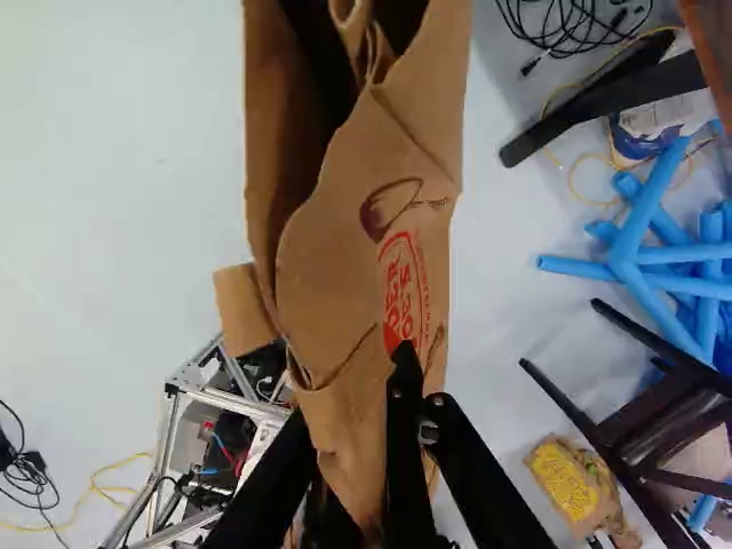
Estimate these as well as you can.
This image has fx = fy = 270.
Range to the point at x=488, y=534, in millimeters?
85
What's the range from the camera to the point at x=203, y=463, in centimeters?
63.9
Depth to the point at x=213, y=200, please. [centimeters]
92.0
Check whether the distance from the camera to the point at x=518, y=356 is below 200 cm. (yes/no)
Yes
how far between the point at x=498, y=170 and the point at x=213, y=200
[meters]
0.957
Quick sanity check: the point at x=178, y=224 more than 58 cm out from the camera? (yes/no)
Yes
